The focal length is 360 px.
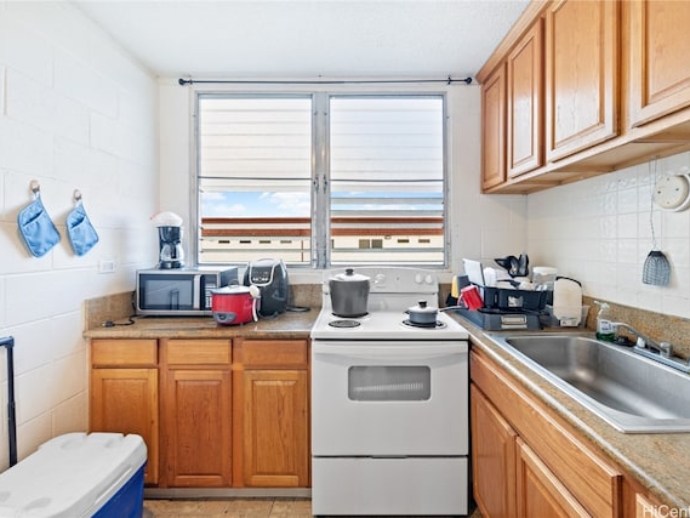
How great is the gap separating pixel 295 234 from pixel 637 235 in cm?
187

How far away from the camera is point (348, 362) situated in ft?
5.53

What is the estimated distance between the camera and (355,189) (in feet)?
8.25

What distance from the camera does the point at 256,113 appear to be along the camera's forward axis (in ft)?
8.29

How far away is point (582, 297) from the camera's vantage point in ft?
5.84

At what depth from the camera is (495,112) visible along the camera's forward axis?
2.13 m

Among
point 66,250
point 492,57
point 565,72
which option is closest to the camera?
point 565,72

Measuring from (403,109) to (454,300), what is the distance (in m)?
1.34

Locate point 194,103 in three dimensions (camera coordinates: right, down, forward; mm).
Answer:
(-1013, -1048, 2492)

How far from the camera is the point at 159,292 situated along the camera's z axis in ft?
6.86

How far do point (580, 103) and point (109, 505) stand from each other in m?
2.23

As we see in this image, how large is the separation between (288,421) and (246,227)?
4.35 feet

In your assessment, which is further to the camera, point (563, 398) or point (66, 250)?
point (66, 250)

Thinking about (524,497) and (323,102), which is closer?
(524,497)

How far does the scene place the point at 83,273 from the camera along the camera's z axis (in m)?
1.79

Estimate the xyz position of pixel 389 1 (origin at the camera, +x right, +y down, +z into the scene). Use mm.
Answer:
(209, -1188, 1682)

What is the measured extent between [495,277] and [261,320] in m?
1.27

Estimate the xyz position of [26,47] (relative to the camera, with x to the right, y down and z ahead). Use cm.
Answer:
(-126, -84, 148)

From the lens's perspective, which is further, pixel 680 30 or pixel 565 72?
pixel 565 72

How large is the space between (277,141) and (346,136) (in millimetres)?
478

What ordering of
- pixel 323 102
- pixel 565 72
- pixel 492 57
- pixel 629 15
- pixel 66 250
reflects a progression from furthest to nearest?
1. pixel 323 102
2. pixel 492 57
3. pixel 66 250
4. pixel 565 72
5. pixel 629 15

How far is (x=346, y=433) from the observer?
1675 millimetres

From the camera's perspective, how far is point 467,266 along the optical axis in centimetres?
205
